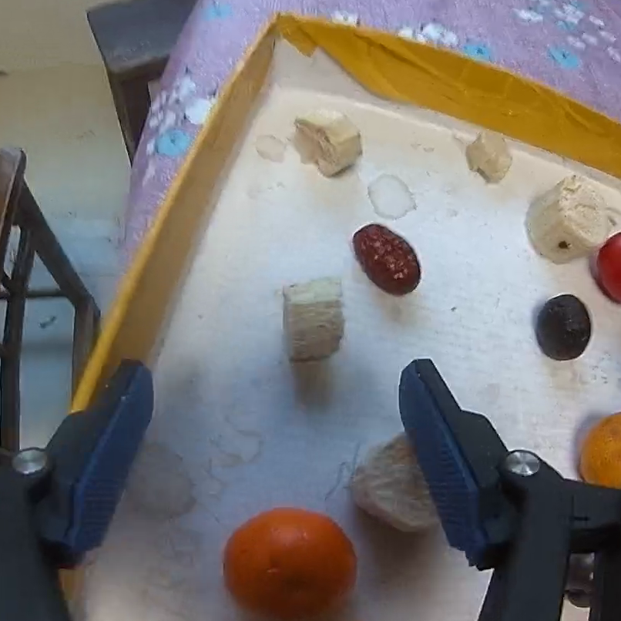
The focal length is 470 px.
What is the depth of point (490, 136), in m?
0.208
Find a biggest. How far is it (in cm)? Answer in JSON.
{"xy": [288, 562], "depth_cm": 9.7}
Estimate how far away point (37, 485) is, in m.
0.067
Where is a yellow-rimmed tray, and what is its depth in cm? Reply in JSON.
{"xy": [473, 75], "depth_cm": 20.4}
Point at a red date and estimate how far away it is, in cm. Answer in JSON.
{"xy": [386, 258], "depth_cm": 16.7}
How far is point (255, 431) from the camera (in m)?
0.142
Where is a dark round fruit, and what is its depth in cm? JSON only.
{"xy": [564, 326], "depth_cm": 15.4}
